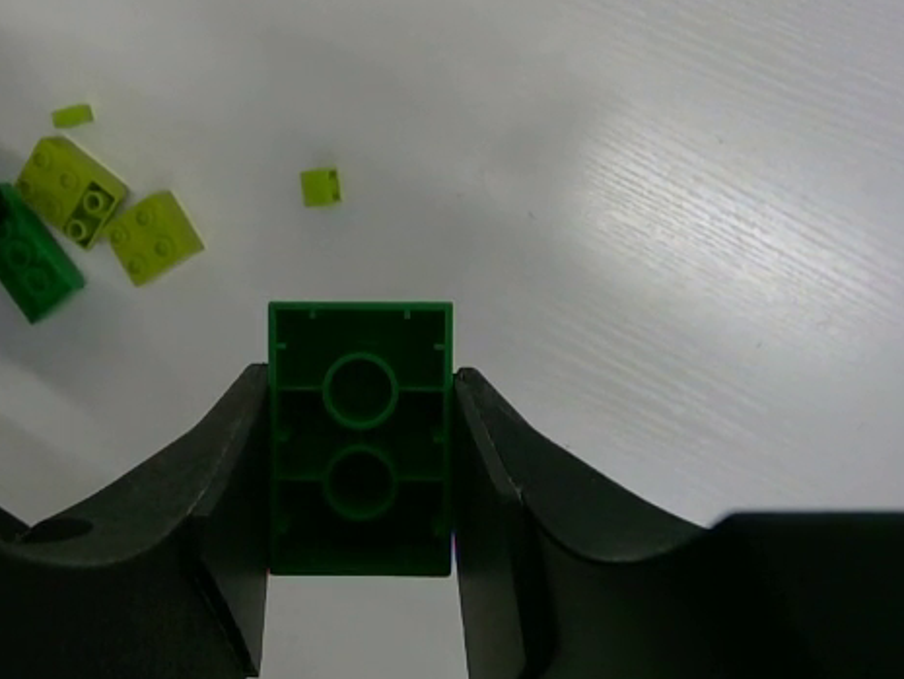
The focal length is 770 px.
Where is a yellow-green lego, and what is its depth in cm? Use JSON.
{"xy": [63, 183], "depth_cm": 34.7}
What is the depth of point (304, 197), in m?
0.33
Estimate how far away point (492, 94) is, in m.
0.32
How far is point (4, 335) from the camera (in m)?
0.39
